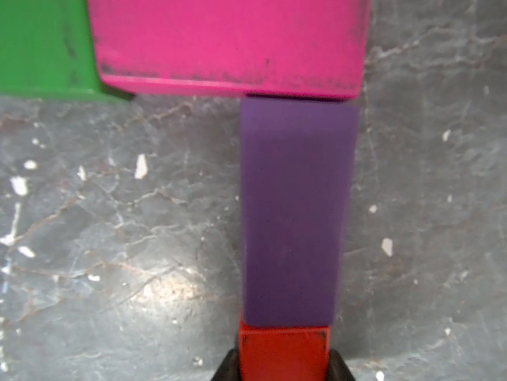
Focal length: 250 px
Straight-line range from the fingertips to the green block at pixel <24, 46>: 111 mm.
The camera sees the red stem block at pixel <282, 377> at a depth of 81 mm.
For alignment with the magenta-pink bar block at pixel <229, 42>, the direction of travel is left.
To be in line with the red stem block at pixel <282, 377>, the fingertips should slide 2 mm to the left.
